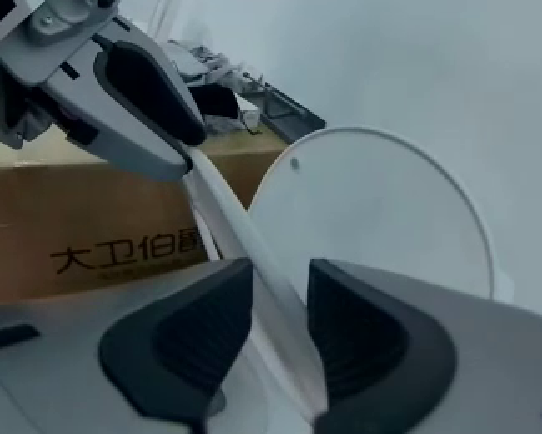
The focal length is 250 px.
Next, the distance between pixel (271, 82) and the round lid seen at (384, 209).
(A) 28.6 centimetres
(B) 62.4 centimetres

B

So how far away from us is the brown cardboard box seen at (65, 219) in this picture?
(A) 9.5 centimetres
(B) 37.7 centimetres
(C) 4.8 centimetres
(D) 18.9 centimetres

B

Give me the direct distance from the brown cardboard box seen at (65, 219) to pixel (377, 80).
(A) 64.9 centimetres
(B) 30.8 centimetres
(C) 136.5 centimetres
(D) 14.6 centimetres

A

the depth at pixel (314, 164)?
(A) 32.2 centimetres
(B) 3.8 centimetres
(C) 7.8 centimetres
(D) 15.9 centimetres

A

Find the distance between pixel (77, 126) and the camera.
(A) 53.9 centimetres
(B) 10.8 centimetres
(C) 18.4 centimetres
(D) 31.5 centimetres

B

